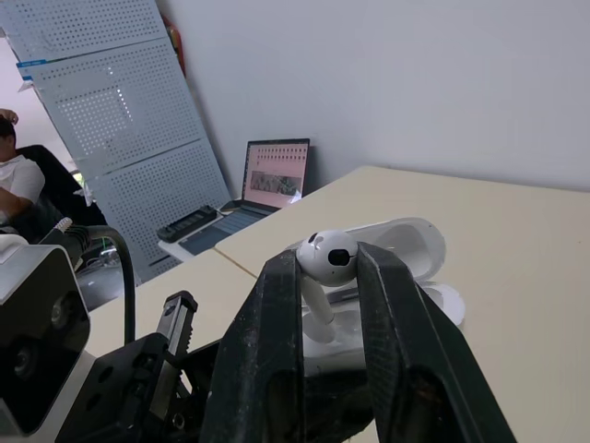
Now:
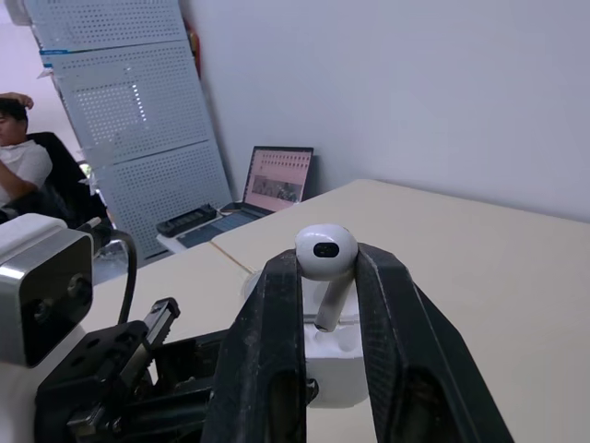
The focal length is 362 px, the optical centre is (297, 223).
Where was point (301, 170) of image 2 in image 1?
[299, 162]
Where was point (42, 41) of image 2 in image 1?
[19, 52]
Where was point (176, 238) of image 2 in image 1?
[178, 243]
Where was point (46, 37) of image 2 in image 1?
[22, 48]
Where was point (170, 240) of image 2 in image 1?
[172, 245]
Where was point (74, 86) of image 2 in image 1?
[56, 96]
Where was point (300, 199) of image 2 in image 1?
[302, 193]
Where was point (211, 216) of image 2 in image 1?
[211, 217]
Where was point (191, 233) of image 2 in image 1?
[193, 237]
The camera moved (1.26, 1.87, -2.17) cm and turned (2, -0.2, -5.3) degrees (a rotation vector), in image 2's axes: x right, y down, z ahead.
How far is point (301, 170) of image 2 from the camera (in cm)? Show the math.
In image 1: (299, 162)
Lens distortion: small
Without the rotation = (299, 162) rotated by (-2, 0.2, 5.3) degrees = (305, 175)
Parallax in y = 175 - 170 = 5 px, too small to triangulate
Depth ≈ 106.4 cm
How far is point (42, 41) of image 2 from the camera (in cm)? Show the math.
In image 1: (19, 52)
Lens distortion: small
Without the rotation = (19, 52) rotated by (-2, 0.2, 5.3) degrees = (42, 43)
Parallax in y = 43 - 41 = 2 px, too small to triangulate
Depth ≈ 101.5 cm
